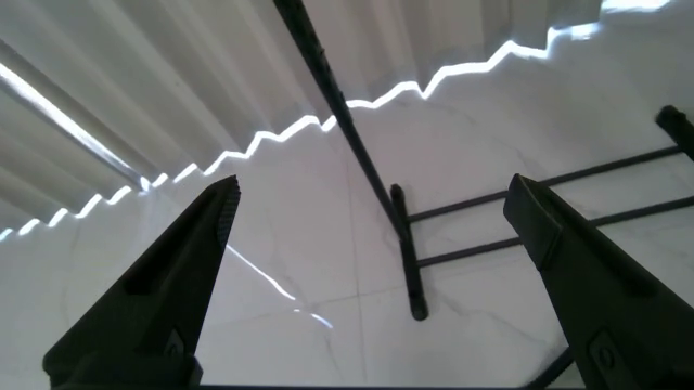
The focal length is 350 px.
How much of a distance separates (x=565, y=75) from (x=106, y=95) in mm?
1506

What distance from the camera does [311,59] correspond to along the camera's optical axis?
51.7 centimetres

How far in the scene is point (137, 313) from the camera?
12.3 cm

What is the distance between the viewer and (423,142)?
46.10 inches

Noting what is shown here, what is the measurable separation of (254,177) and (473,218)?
80.8cm

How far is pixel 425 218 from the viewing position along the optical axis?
100.7cm

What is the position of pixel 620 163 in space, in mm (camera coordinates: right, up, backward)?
(703, 82, -896)

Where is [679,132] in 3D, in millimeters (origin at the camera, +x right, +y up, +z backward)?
(827, 154, -871)

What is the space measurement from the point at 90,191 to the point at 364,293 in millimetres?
1386

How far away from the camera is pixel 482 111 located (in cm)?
115.8

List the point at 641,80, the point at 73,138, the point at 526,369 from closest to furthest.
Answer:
the point at 526,369 → the point at 641,80 → the point at 73,138

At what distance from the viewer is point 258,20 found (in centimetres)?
108.9

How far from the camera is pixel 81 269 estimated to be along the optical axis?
4.659 feet

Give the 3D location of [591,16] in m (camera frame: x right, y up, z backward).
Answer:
(0.800, 0.578, -1.140)

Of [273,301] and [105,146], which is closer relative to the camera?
[273,301]

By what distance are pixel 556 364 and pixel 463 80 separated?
945 mm

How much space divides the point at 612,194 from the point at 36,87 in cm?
172.9

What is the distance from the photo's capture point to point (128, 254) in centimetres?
136.7

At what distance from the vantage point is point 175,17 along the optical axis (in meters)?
1.03

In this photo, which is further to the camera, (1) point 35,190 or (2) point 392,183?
(1) point 35,190

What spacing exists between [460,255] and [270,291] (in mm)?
551

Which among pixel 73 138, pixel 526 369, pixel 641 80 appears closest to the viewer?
pixel 526 369

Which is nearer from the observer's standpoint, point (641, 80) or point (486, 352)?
point (486, 352)
